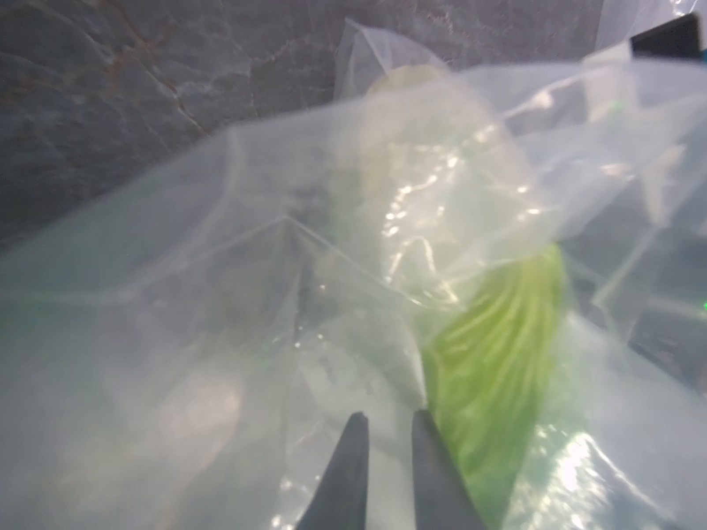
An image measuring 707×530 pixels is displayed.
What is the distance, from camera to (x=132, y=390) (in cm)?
12.4

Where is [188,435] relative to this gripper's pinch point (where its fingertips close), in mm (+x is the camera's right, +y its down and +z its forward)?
(-80, 19, 41)

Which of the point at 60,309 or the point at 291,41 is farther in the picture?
the point at 291,41

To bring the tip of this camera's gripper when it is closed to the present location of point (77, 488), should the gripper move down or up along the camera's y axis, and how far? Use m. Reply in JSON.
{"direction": "down", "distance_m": 0.026}

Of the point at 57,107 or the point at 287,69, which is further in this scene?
the point at 287,69

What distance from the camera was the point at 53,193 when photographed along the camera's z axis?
0.103 metres

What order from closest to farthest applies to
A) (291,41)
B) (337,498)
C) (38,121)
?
(337,498) → (38,121) → (291,41)

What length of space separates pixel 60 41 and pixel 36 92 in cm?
1.6

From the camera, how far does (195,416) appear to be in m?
0.137

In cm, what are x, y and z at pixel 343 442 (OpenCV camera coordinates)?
(-0.2, 4.4, 8.0)

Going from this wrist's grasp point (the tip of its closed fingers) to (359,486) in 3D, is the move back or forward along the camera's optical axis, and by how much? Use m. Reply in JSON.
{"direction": "back", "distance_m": 0.028}

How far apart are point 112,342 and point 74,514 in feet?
0.198

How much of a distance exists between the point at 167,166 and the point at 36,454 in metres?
0.100

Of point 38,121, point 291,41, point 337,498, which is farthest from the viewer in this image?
point 291,41

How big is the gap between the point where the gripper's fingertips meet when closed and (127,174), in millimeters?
119

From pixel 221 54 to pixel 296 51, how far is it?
0.032 m

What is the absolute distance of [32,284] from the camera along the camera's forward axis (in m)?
0.105

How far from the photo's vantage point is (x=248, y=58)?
12.4cm

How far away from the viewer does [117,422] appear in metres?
0.123

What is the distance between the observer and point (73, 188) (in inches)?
4.15

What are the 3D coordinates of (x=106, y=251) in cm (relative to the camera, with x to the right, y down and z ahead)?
(-8.5, -0.5, 11.3)

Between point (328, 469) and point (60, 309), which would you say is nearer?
point (328, 469)

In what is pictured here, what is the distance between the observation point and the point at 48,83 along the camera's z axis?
0.323ft

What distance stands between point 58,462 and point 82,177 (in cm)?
9.3

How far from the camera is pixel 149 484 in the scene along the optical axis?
13.2cm

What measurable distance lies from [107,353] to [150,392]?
21mm

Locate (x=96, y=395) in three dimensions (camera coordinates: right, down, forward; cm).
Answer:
(-9.1, 4.4, 11.8)
